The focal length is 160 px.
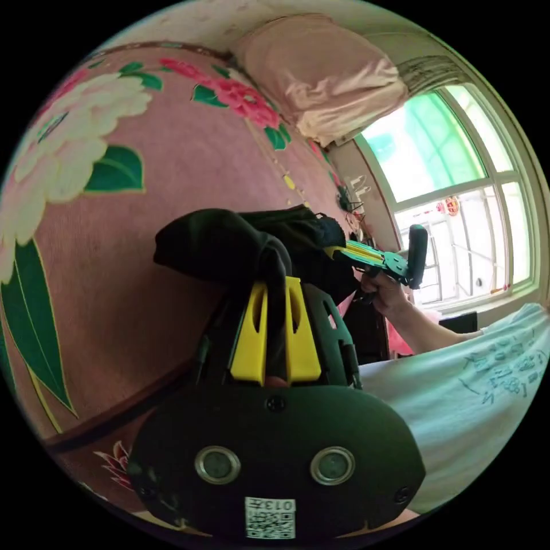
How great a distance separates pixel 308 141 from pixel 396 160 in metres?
0.695

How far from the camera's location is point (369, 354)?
2.148ft

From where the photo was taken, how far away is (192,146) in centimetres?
19.7

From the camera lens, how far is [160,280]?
0.146 meters

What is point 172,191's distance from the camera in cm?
16.8

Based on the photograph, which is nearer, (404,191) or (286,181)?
(286,181)

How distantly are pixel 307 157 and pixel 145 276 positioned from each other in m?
0.703

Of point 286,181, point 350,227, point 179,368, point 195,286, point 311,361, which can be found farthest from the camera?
point 350,227

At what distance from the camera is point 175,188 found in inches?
6.73

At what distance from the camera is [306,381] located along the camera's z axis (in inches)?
2.40

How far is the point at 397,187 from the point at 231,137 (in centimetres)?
113.1

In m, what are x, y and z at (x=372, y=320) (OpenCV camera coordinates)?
(0.394, 0.167, 0.588)

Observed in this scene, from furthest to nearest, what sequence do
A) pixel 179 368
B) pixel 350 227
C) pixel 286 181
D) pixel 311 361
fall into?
pixel 350 227
pixel 286 181
pixel 179 368
pixel 311 361

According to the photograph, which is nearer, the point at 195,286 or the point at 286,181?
the point at 195,286

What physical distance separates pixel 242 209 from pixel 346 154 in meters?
1.024

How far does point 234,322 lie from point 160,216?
16.8 cm

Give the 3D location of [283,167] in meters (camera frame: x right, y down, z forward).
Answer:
(0.019, -0.319, 0.394)

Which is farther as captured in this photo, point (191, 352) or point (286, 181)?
point (286, 181)

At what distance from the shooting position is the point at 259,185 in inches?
11.82

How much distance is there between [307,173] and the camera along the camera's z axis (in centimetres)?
50.2

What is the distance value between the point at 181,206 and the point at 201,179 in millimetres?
65

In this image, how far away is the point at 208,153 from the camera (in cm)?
21.9

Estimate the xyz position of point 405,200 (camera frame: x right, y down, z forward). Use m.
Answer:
(0.883, -0.542, 0.819)
